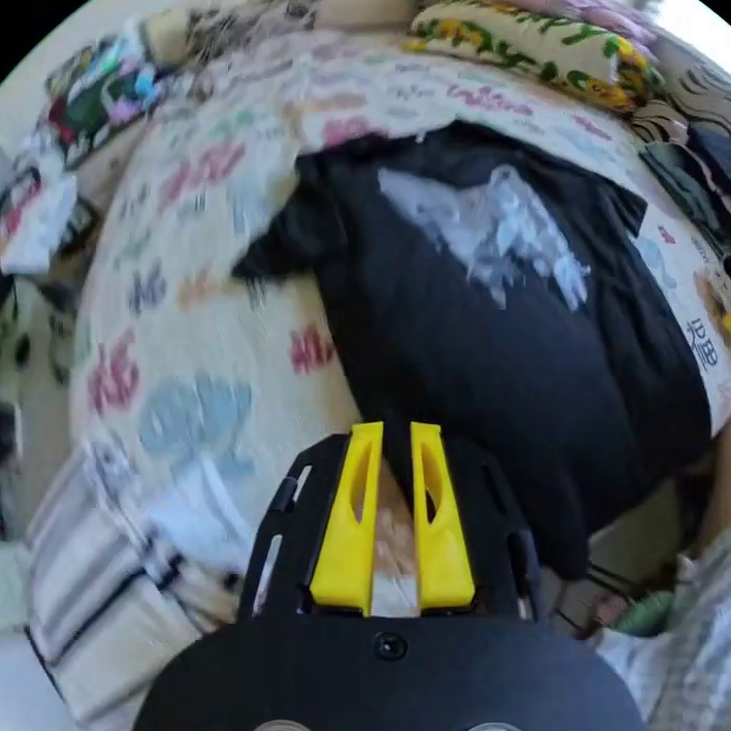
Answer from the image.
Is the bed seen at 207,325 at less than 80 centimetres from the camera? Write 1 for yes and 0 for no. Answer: 1
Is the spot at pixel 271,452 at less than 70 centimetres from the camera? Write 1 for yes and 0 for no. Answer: 1
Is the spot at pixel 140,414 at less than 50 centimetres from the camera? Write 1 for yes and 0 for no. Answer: 1
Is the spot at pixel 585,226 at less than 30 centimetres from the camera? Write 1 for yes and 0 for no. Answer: 0
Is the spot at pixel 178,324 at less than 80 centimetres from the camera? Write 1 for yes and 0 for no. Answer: 1
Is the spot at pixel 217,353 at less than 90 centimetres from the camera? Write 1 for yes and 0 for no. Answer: 1
